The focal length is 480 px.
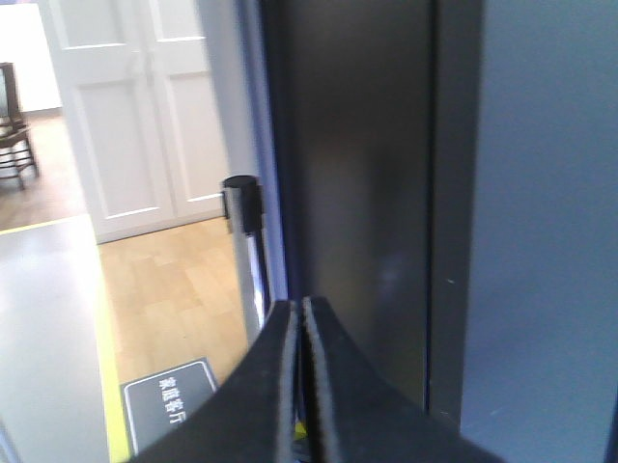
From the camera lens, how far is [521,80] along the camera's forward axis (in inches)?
21.09

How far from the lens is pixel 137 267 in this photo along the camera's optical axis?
255.2 cm

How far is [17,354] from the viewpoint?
1928 millimetres

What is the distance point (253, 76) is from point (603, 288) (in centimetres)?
76.6

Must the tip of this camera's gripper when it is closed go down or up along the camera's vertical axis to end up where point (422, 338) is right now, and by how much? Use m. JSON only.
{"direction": "down", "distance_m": 0.165}

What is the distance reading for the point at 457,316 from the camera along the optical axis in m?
0.643

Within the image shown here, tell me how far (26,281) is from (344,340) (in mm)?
2828

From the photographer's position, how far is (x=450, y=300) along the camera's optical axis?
0.647m

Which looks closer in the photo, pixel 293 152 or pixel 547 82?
pixel 547 82

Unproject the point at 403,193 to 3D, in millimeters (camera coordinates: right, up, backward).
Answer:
(155, 24, -693)

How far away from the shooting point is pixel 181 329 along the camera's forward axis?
1.982m

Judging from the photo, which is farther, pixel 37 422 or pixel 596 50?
pixel 37 422

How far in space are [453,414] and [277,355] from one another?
71.0cm

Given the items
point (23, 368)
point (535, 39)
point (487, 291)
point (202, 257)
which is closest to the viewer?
point (535, 39)

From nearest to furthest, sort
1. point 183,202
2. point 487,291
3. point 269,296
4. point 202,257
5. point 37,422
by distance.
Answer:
point 487,291 → point 269,296 → point 37,422 → point 202,257 → point 183,202

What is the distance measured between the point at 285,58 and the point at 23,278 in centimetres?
223.0

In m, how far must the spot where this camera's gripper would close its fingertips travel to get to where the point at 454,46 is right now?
0.509

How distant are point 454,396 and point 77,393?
1445 millimetres

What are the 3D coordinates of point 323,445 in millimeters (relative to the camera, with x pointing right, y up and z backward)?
(4, -31, -63)

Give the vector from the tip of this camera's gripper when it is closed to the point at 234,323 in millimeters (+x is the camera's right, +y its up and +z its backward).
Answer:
(-257, -441, -1859)

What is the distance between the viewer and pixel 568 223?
643mm

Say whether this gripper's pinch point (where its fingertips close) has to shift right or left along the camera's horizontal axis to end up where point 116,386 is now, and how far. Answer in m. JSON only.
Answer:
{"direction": "left", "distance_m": 0.631}

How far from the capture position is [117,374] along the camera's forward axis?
68.81 inches

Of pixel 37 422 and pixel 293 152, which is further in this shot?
pixel 37 422

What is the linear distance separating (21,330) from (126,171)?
1.080 meters

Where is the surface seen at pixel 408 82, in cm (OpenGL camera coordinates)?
(14.8, 16.8, -62.8)

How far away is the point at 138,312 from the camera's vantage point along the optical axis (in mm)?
2143
